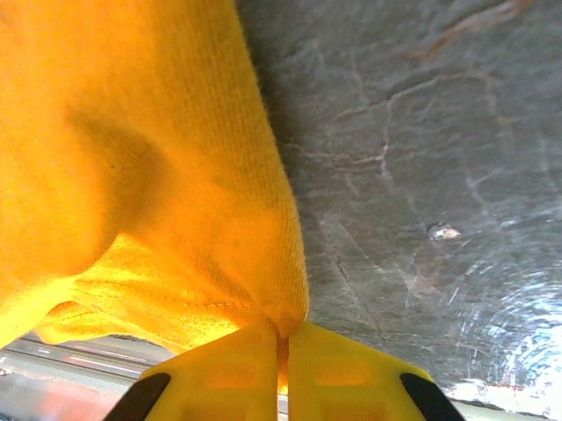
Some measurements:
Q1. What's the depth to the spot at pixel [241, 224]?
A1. 0.066 m.

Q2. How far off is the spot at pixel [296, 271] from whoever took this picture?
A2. 0.072 m.

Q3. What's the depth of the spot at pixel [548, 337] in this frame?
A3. 0.072 m.

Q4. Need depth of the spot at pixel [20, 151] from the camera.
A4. 0.066 m.

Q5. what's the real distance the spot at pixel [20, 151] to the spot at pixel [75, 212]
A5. 0.015 m.

